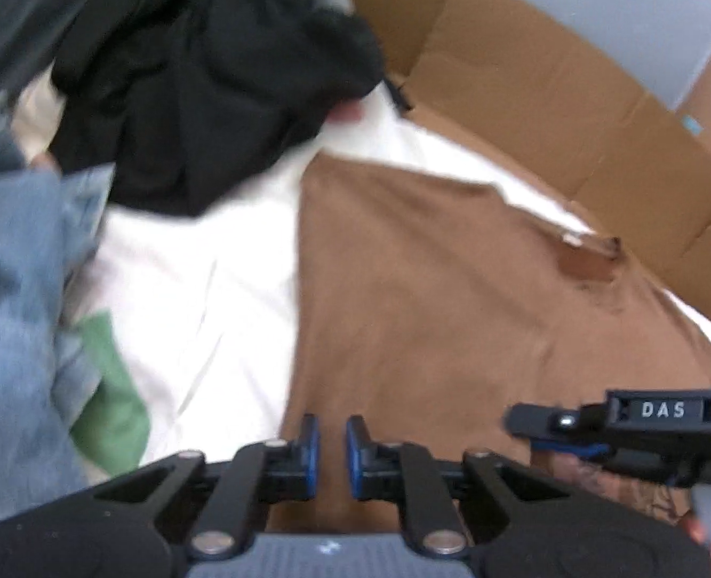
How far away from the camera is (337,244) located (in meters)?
0.216

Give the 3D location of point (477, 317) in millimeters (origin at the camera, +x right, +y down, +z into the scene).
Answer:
(75, 17, 232)

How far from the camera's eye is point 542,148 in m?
0.487

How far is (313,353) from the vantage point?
0.171 metres

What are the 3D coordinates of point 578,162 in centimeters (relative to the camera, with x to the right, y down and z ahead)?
(31.9, -18.7, 47.4)

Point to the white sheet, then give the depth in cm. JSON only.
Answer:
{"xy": [194, 287], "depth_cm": 18.0}

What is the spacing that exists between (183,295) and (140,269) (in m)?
0.029

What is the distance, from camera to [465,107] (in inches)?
19.68

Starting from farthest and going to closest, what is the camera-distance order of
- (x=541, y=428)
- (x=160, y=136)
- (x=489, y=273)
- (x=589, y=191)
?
(x=589, y=191) > (x=489, y=273) > (x=160, y=136) > (x=541, y=428)

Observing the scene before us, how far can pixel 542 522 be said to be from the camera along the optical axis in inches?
2.22

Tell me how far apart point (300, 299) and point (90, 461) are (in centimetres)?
12.2

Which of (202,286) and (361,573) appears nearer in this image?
(361,573)

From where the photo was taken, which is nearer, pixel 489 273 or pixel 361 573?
pixel 361 573

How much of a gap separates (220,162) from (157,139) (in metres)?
0.046

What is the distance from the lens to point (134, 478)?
0.227 feet

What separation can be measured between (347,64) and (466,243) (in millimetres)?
158

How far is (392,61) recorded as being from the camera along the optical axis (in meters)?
0.496

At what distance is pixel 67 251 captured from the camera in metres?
0.131
